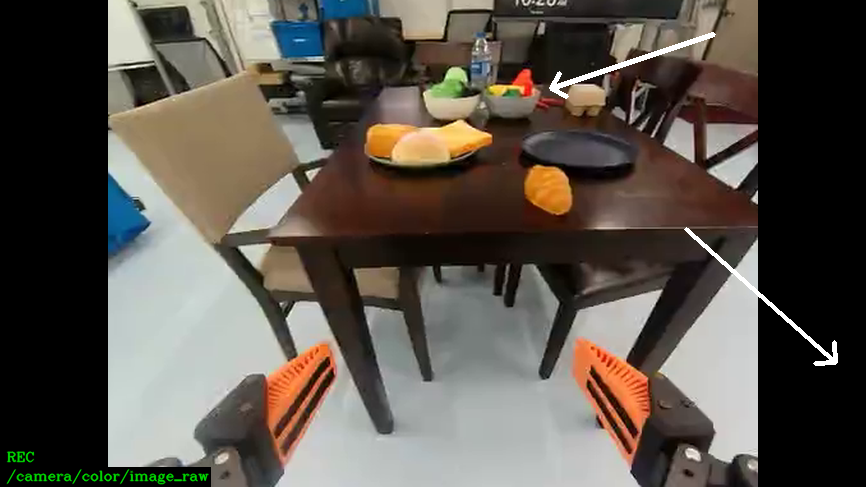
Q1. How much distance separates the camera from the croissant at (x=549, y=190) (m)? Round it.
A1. 0.47 m.

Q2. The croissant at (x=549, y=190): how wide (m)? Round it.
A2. Around 0.07 m across.

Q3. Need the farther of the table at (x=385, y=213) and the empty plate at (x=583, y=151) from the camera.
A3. Looks like the empty plate.

